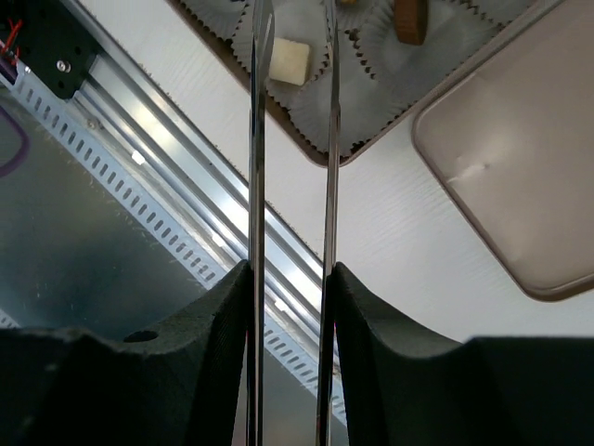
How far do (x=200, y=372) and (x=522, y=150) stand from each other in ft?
0.868

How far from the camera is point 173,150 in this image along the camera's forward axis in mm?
336

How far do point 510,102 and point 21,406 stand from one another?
284 millimetres

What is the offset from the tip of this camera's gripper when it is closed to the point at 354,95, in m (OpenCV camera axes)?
(0.041, -0.105, 0.099)

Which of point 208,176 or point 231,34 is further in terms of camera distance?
point 208,176

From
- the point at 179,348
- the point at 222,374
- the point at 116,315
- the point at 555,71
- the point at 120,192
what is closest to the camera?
the point at 179,348

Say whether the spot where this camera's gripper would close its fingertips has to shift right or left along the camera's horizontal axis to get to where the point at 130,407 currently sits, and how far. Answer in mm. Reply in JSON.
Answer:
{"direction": "left", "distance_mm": 20}

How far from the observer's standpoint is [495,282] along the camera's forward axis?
0.299m

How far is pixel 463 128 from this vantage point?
0.841ft

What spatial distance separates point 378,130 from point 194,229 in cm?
21.3

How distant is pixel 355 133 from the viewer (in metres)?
0.254

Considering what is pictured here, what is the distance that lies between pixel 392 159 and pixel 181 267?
9.87 inches

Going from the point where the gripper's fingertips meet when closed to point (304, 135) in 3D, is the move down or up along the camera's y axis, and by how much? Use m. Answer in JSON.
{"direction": "up", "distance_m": 0.080}

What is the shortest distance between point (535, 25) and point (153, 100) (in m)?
0.291

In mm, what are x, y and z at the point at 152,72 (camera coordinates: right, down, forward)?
(-124, -128, 308)

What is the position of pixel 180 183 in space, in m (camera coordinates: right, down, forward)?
(-0.113, -0.038, 0.349)

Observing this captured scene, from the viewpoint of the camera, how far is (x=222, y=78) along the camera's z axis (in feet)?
0.960

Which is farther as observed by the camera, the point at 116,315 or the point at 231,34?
the point at 116,315

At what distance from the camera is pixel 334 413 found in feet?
1.361

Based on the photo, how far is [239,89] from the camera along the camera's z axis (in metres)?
0.293

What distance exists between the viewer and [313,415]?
1.443 feet

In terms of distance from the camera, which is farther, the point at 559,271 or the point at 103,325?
the point at 103,325

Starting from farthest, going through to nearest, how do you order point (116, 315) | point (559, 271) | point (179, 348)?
point (116, 315)
point (559, 271)
point (179, 348)

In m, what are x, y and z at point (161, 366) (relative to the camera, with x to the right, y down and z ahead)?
(-0.019, 0.020, 0.050)

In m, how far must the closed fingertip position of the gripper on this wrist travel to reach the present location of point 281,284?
0.222

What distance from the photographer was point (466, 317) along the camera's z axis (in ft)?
1.052

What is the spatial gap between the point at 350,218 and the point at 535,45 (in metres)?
0.173
